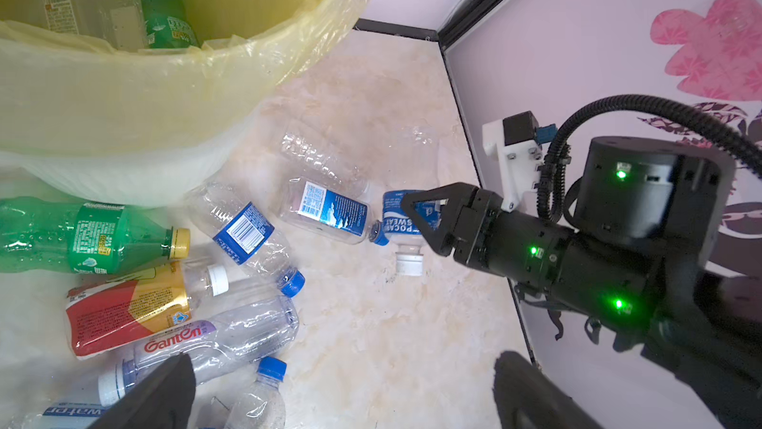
### Coming at the yellow-capped green bottle at (x=41, y=236) from the side opposite the loose bottles at (x=225, y=330): is that the left or right in the camera image?
Left

### Turn the photo upside down with a half-turn. Is the yellow-capped green bottle at (x=41, y=236) then to the right or left of the loose bottles at (x=225, y=330)?
Right

